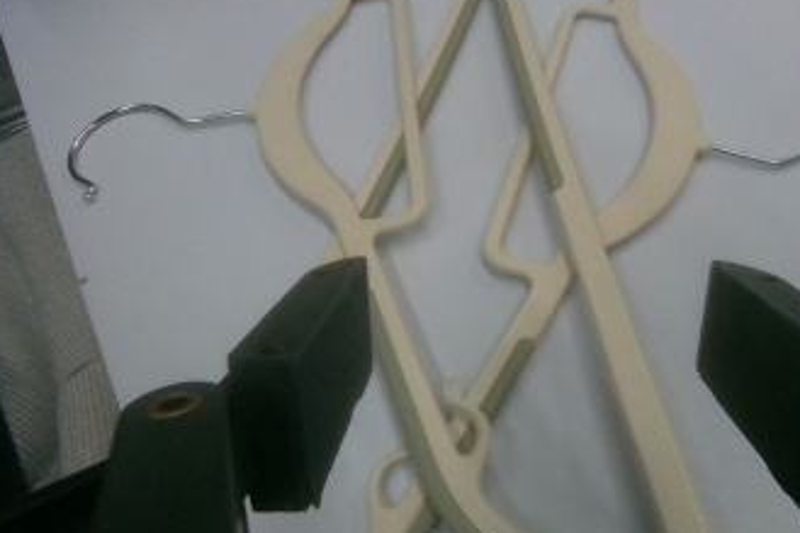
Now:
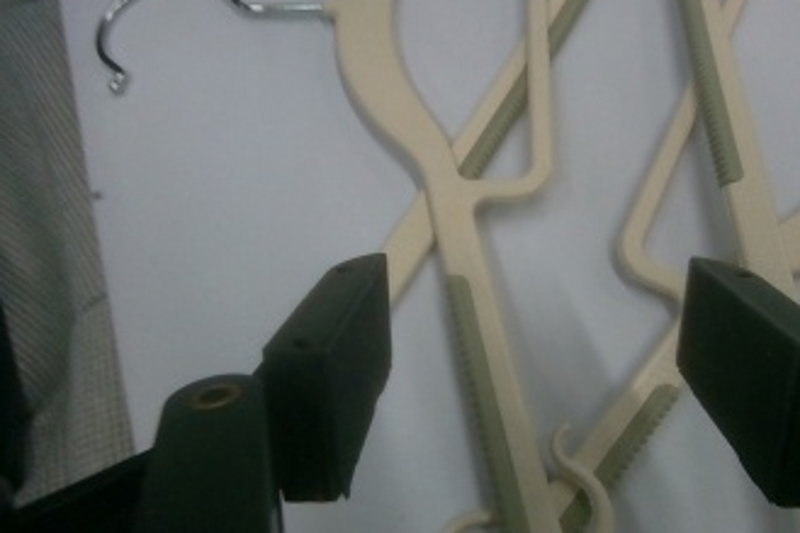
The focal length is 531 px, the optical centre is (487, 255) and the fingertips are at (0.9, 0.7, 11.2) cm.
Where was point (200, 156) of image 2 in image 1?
[161, 238]
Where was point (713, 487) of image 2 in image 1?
[569, 405]
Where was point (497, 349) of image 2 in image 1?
[399, 335]
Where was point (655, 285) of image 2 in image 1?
[513, 272]
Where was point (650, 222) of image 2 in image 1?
[505, 228]
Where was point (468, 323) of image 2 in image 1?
[376, 321]
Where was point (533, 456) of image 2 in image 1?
[432, 405]
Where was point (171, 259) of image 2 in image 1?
[145, 317]
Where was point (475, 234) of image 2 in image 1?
[376, 258]
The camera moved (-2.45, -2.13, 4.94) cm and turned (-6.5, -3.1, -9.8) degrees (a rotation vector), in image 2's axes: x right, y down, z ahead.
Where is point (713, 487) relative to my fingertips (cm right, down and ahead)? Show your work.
Match in image 1: (569, 405)
Lens distortion: small
Corrected for the turn = (569, 405) rotated by (6.5, 3.1, 9.8) degrees = (575, 357)
Shift in x = 575 − 713 = -138 px
Pixels from centre = 575 − 487 = 88 px
Depth = (focal length × move right − pixels from centre × move ahead) / shift = (531 × (-2.45) − 88 × 4.94) / (-138) = (-1300.95 − 434.72) / (-138) = -1735.67 / (-138) = 12.6 cm
Right of the camera = (x − centre x) × depth / focal length = (713 − 487) × 12.6 / 531 = 5.4 cm
Down from the camera = (y − centre y) × depth / focal length = (487 − 255) × 12.6 / 531 = 5.5 cm
Offset = (right, down, depth) − fingertips = (5.4, 5.5, 12.6) − (0.9, 0.7, 11.2) = (4.5, 4.8, 1.4) cm
Between the fingers? no
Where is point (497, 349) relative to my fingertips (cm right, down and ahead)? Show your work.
Match in image 1: (399, 335)
Lens distortion: small
Corrected for the turn = (399, 335) rotated by (6.5, 3.1, 9.8) degrees = (422, 261)
Shift in y = 261 − 349 = -88 px
Pixels from centre = 261 − 255 = 6 px
Depth = (focal length × move down − pixels from centre × move ahead) / shift = (531 × (-2.13) − 6 × 4.94) / (-88) = (-1131.03 − 29.64) / (-88) = -1160.67 / (-88) = 13.2 cm
Right of the camera = (x − centre x) × depth / focal length = (497 − 487) × 13.2 / 531 = 0.2 cm
Down from the camera = (y − centre y) × depth / focal length = (349 − 255) × 13.2 / 531 = 2.3 cm
Offset = (right, down, depth) − fingertips = (0.2, 2.3, 13.2) − (0.9, 0.7, 11.2) = (-0.7, 1.6, 2.0) cm
Between the fingers? no
